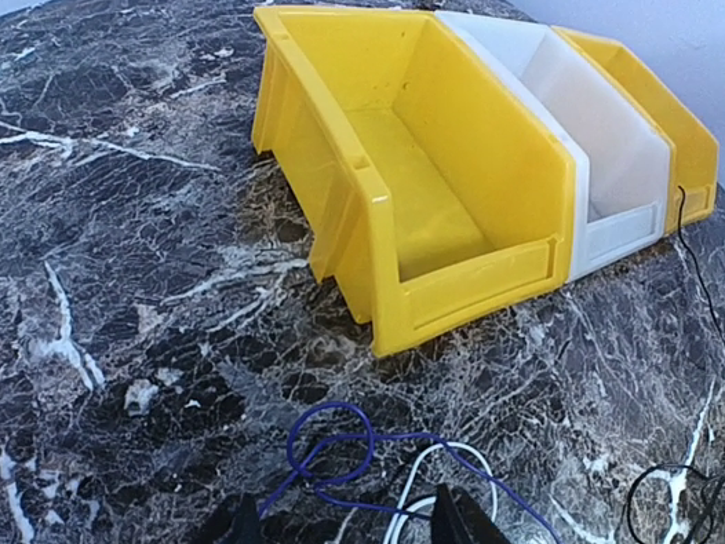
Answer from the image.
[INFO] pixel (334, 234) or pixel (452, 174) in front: pixel (334, 234)
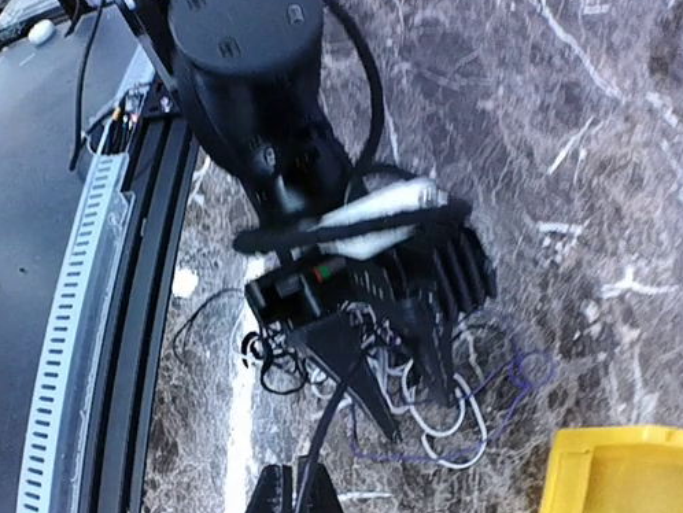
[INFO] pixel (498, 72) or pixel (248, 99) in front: pixel (248, 99)
